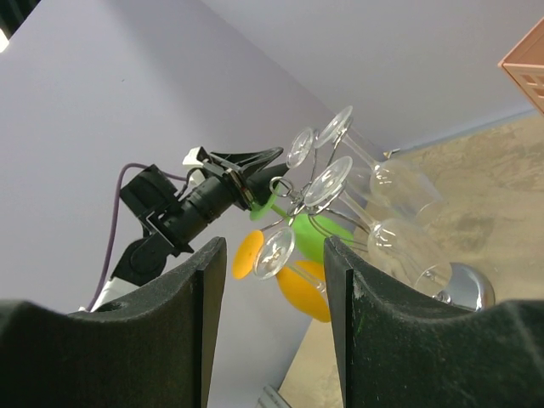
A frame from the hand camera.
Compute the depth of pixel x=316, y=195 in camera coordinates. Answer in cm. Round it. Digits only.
36
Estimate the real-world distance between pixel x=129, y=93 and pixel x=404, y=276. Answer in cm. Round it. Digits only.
73
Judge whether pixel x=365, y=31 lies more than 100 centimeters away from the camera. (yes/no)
No.
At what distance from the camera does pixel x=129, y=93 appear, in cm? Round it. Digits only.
78
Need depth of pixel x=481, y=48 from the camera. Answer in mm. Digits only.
606
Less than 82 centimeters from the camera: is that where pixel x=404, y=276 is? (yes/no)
Yes.
